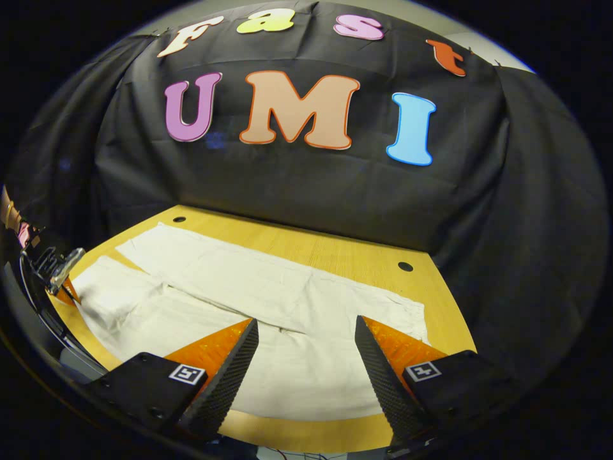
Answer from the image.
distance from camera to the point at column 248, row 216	77 cm
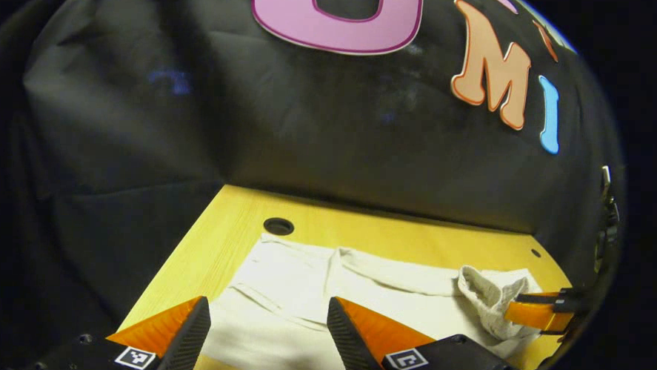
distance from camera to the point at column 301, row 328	21 cm
